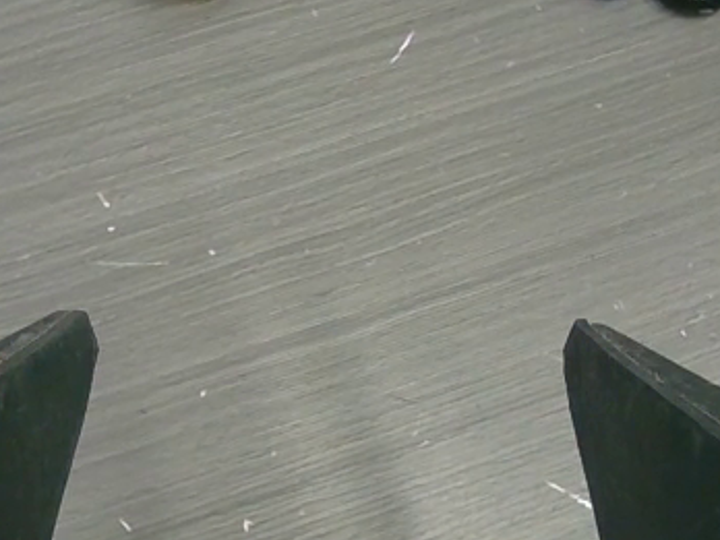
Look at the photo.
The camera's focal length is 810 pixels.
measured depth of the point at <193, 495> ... 38.0 cm
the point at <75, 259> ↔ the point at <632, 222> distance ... 28.9 cm
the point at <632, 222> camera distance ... 42.2 cm
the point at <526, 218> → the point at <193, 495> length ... 21.5 cm
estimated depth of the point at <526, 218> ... 42.3 cm
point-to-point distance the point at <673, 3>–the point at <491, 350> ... 22.6 cm
